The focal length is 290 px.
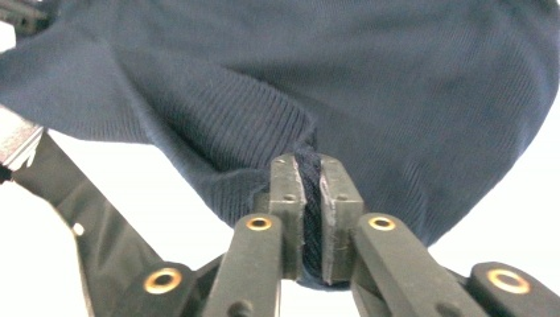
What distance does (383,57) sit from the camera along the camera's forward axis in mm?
177

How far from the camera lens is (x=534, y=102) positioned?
0.138 meters

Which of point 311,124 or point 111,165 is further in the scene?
point 111,165

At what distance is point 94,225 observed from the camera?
0.944 feet

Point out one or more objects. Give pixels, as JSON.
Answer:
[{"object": "knit", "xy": [311, 204]}]

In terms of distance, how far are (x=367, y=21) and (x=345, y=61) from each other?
0.034 m

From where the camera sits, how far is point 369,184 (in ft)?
0.479

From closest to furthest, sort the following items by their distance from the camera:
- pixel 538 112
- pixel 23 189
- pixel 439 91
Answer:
1. pixel 538 112
2. pixel 439 91
3. pixel 23 189

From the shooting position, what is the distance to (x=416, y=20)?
0.182 metres

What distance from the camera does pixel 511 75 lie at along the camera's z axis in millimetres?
148

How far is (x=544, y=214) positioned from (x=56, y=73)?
1.135 feet

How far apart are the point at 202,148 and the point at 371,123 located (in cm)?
10.1

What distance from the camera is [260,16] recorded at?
0.224m

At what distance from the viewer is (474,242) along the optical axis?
0.155m

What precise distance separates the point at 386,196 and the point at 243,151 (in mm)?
80

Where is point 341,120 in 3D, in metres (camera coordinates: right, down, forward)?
(0.037, -0.022, 0.171)

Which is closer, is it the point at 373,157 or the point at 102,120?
the point at 373,157

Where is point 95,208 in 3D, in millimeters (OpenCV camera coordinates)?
(-191, 52, 297)
